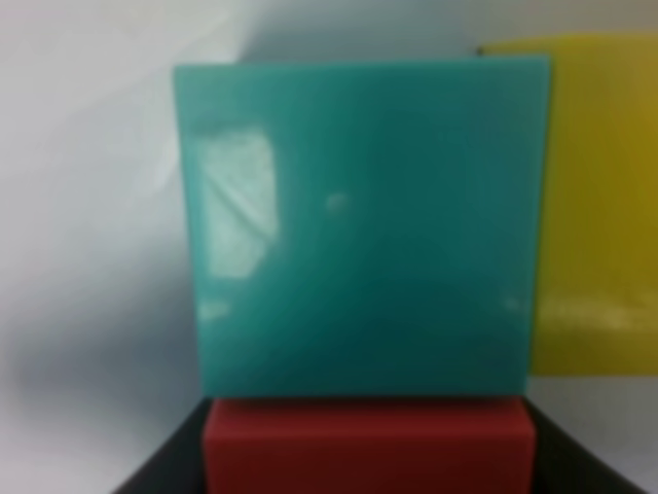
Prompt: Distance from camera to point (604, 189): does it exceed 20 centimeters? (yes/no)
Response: no

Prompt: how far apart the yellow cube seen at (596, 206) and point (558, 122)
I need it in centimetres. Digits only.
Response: 1.6

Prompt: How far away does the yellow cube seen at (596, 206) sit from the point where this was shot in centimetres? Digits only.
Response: 10.7

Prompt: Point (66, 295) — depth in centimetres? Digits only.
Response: 11.6

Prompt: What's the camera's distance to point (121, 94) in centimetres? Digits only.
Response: 10.7

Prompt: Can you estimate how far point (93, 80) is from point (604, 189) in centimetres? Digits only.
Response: 8.8

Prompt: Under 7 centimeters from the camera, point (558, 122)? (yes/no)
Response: no

